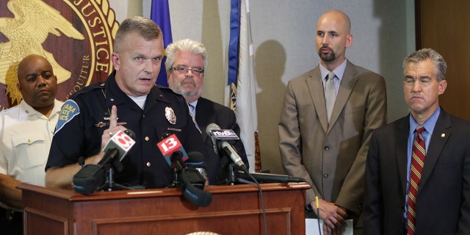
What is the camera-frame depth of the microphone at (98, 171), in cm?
200.6
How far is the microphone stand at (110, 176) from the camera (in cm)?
208.4
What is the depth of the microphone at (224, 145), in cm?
227.9
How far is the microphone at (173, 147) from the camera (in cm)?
208.6
